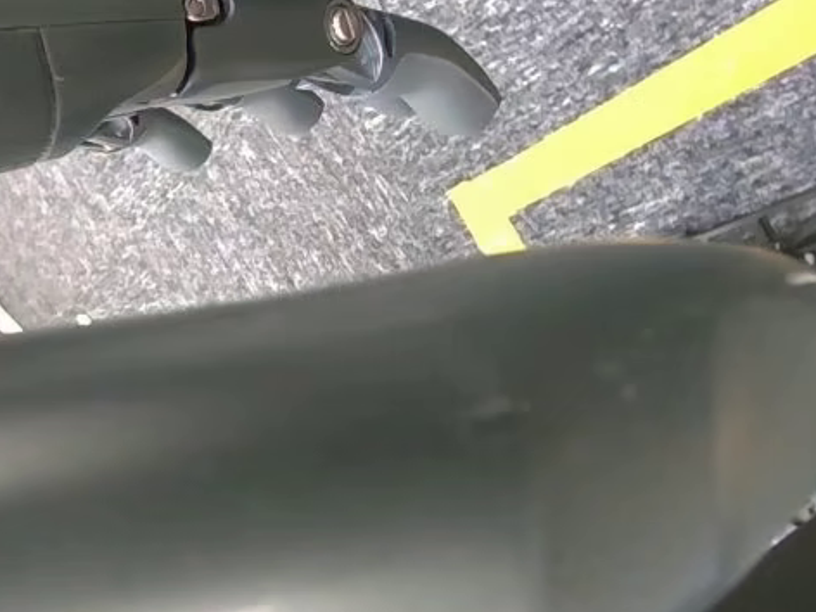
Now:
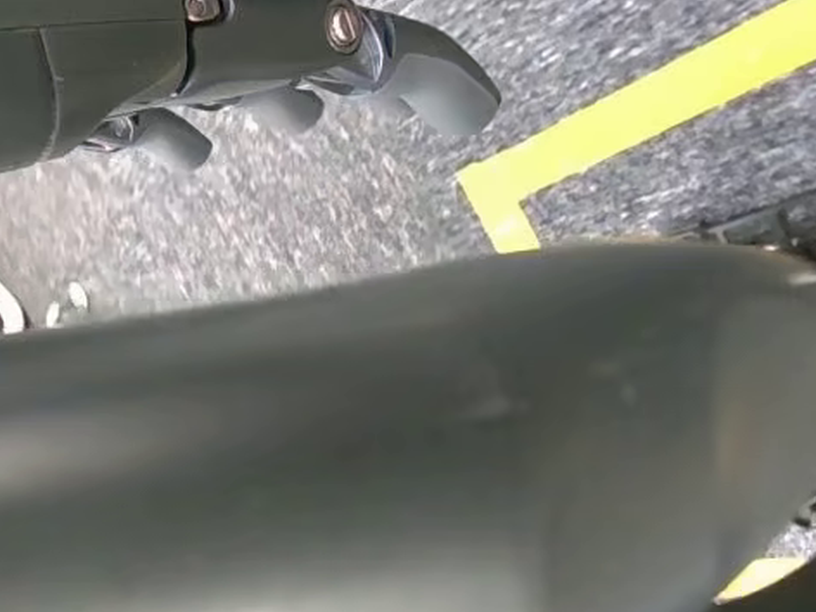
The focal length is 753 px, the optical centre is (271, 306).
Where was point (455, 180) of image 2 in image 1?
[447, 199]
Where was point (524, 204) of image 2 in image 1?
[515, 220]
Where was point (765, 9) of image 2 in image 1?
[735, 23]
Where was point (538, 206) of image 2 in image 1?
[528, 221]
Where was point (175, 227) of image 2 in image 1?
[178, 254]
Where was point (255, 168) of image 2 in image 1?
[252, 194]
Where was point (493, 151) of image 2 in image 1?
[482, 169]
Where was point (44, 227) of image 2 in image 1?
[50, 259]
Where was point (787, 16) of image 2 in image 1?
[754, 29]
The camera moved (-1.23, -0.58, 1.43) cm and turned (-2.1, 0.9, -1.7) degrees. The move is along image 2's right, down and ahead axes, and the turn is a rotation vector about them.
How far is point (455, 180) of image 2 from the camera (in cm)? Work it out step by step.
Match in image 1: (447, 199)
Lens distortion: small
With the camera's turn undone = (447, 199) rotated by (2.1, -0.9, 1.7) degrees = (439, 176)
Disparity in x = 439 - 455 = -16 px
Pixels from centre = 439 - 271 = 168 px
Depth = (focal length × move right - pixels from centre × move ahead) / disparity = (753 × (-1.23) - 168 × 1.43) / (-16) = (-926.19 - 240.24) / (-16) = -1166.43 / (-16) = 72.9 cm
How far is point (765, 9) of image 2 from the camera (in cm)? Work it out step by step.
Match in image 1: (735, 23)
Lens distortion: small
With the camera's turn undone = (735, 23) rotated by (2.1, -0.9, 1.7) degrees = (734, 8)
Disparity in x = 734 - 765 = -31 px
Pixels from centre = 734 - 271 = 463 px
Depth = (focal length × move right - pixels from centre × move ahead) / disparity = (753 × (-1.23) - 463 × 1.43) / (-31) = (-926.19 - 662.09) / (-31) = -1588.28 / (-31) = 51.2 cm
